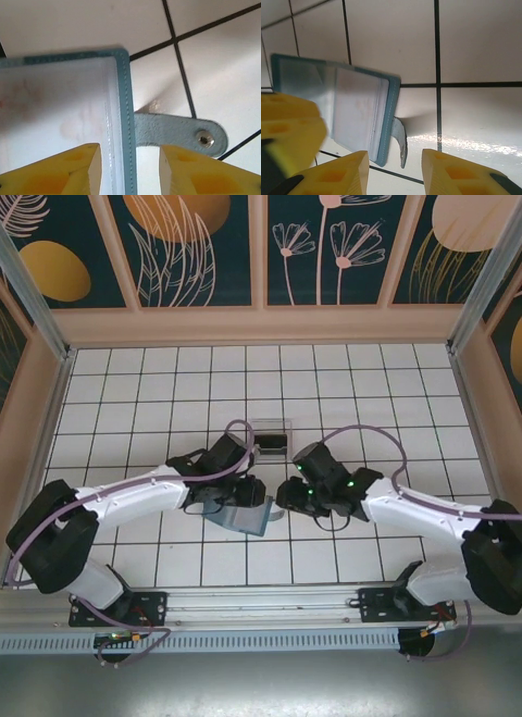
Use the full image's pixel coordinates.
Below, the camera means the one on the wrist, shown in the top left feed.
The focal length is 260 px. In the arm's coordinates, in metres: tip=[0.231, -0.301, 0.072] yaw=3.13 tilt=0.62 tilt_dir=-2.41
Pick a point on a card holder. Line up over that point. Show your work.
Card holder: pixel (125, 100)
Spot straight below the gripper: (80, 117)
Gap right in the picture ≈ 0.027 m
Gap up in the picture ≈ 0.007 m
Picture right, in the arm's axes = (cos(yaw), sin(yaw)) = (cos(3.13), sin(3.13)) = (-1.000, 0.012)
Picture up, in the arm's axes = (-sin(yaw), cos(yaw)) = (-0.012, -1.000)
Move = gap right · picture right + gap up · picture up = 0.027 · (-1.000, 0.012) + 0.007 · (-0.012, -1.000) = (-0.027, -0.007) m
Target = tip + move = (0.231, -0.301) + (-0.027, -0.007) = (0.204, -0.308) m
Distance to move = √((-0.027)² + (-0.007)²) = 0.028 m
Lined up before moving (within 0.02 m)? 0.028 ≥ 0.02, so no
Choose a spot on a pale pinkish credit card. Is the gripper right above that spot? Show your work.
Pale pinkish credit card: pixel (47, 119)
Spot straight below the gripper: (80, 117)
Gap right in the picture ≈ -0.017 m
Gap up in the picture ≈ 0.001 m
Picture right, in the arm's axes = (cos(yaw), sin(yaw)) = (cos(3.13), sin(3.13)) = (-1.000, 0.012)
Picture up, in the arm's axes = (-sin(yaw), cos(yaw)) = (-0.012, -1.000)
Move = gap right · picture right + gap up · picture up = -0.017 · (-1.000, 0.012) + 0.001 · (-0.012, -1.000) = (0.017, -0.001) m
Target = tip + move = (0.231, -0.301) + (0.017, -0.001) = (0.248, -0.302) m
Distance to move = √(0.017² + (-0.001)²) = 0.017 m
Lined up (within 0.02 m)? 0.017 < 0.02, so yes
